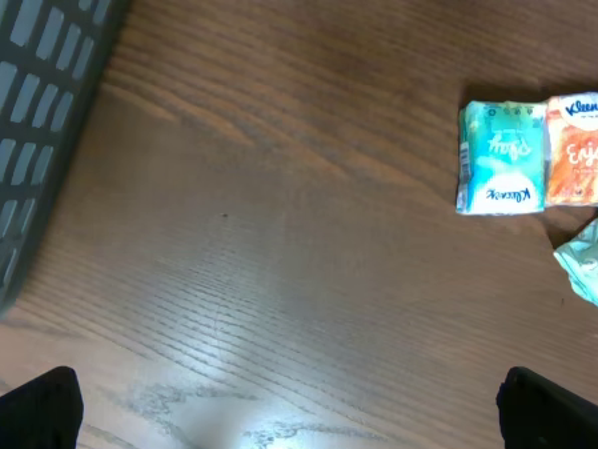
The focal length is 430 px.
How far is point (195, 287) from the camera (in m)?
0.332
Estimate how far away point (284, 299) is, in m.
0.330
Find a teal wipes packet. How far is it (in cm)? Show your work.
Pixel: (502, 127)
Edge pixels: (501, 103), (501, 213)
Apparent size = 213 − 103 = 110 px
Physical size ≈ 7.3 cm
Distance from the camera = focal length × physical size / apparent size = 430 × 7.3 / 110 = 28.5 cm
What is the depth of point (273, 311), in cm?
33.1
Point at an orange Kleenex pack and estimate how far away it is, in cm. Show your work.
Pixel: (589, 117)
Edge pixels: (588, 93), (588, 204)
Apparent size = 204 − 93 = 111 px
Physical size ≈ 7.3 cm
Distance from the camera = focal length × physical size / apparent size = 430 × 7.3 / 111 = 28.3 cm
